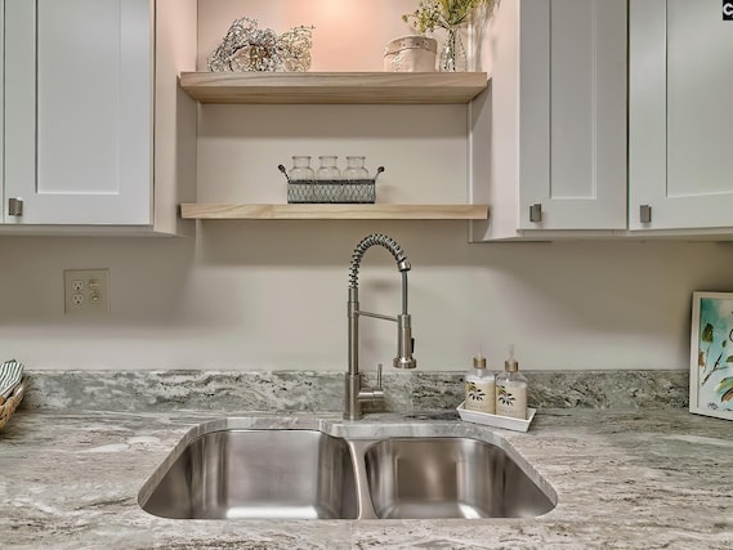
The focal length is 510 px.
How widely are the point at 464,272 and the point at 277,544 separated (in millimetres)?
938

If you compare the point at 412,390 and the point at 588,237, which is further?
the point at 412,390

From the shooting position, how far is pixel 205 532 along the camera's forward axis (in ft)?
2.68

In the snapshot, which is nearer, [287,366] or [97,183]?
[97,183]

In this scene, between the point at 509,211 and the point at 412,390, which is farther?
the point at 412,390

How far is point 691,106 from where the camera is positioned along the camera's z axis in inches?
44.6

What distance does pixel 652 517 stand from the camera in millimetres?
890

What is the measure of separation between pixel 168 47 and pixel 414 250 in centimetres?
84

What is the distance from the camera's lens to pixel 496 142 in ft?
4.29

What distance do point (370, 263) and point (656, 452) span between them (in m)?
0.84

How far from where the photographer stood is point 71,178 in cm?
115

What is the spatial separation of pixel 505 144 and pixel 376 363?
27.4 inches

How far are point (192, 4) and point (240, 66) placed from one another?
264 mm

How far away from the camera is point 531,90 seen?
1176 mm

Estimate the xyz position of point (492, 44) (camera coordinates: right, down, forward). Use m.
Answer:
(0.33, -0.60, 1.34)

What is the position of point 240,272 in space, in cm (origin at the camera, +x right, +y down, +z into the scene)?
(-37, -1, 148)

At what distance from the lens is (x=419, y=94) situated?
1396 mm

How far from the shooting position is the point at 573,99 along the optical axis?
1193mm

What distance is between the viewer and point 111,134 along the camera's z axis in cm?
115

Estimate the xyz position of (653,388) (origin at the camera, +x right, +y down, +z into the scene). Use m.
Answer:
(0.84, 0.33, 1.53)

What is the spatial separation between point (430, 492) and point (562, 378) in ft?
1.68
